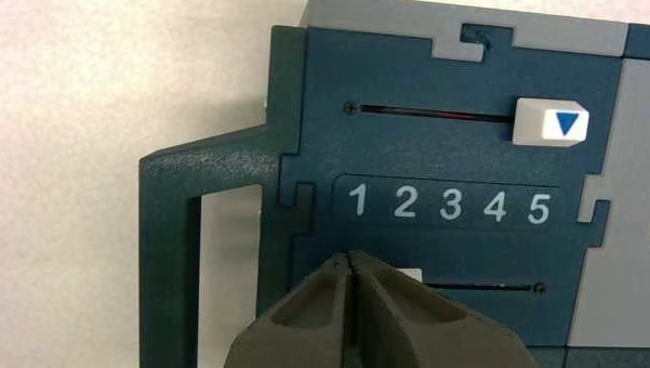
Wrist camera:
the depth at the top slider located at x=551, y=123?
0.133 m
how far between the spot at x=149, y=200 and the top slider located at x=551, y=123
0.118 m
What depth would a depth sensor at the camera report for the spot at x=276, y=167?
0.141 m
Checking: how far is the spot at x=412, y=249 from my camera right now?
0.151 m
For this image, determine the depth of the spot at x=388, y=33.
0.138 m
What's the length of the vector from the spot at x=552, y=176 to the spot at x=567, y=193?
0.008 m
